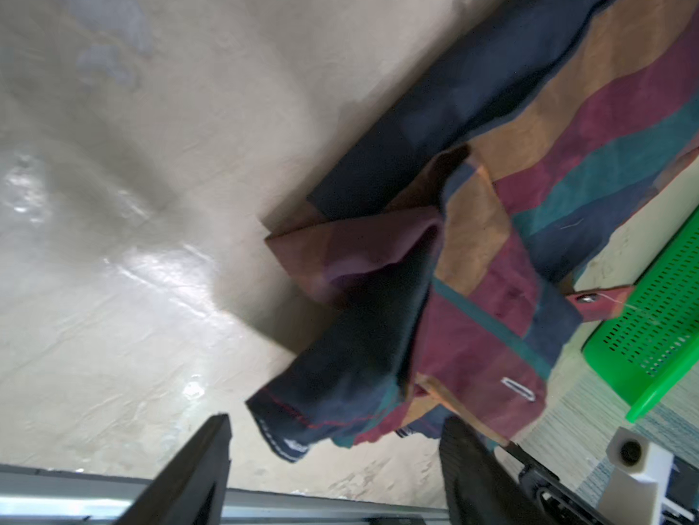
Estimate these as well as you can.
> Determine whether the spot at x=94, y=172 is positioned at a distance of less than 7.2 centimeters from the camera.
no
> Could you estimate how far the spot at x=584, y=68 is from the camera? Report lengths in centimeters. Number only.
15.2
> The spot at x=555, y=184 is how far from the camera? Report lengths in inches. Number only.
7.4
